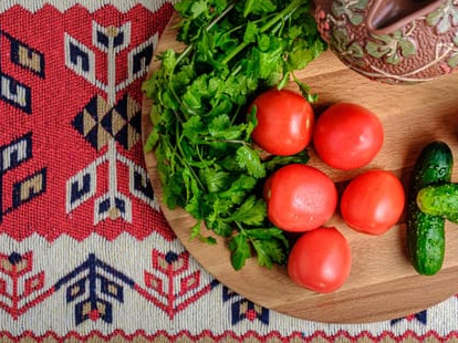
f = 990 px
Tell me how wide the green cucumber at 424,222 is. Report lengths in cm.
3.4
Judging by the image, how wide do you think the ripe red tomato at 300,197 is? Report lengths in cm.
6.2
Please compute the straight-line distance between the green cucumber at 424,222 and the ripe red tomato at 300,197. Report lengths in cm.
11.2
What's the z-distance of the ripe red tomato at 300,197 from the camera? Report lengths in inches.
33.0
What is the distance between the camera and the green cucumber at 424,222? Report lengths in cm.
85.2
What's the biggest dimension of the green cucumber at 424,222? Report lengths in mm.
114
